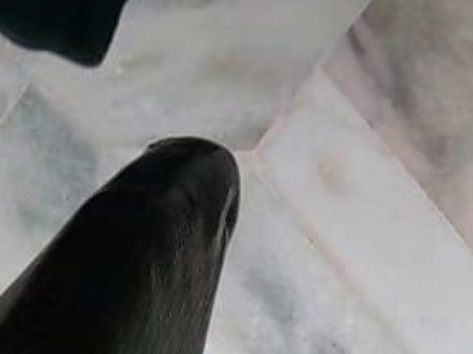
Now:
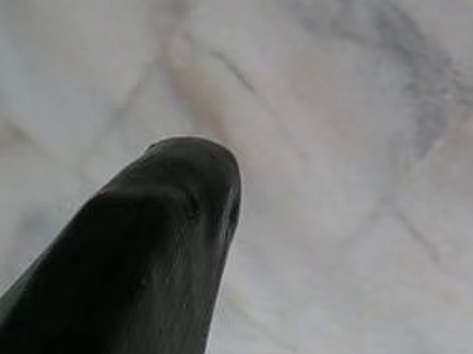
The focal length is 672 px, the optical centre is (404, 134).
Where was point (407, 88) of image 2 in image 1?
out of view
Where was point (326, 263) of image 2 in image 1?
out of view
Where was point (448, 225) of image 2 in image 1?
out of view
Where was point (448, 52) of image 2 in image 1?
out of view
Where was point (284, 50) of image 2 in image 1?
out of view
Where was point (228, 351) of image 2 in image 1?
out of view
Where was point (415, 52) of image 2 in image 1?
out of view
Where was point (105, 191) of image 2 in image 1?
on the gripper
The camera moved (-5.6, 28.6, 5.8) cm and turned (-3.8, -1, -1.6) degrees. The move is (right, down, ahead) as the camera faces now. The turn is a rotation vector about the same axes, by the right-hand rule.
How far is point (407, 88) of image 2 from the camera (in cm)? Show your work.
Match in image 1: out of view, so can't triangulate
Depth by eye ≈ 64.5 cm
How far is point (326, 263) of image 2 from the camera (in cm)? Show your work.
Match in image 1: out of view, so can't triangulate
Depth by eye ≈ 68.6 cm
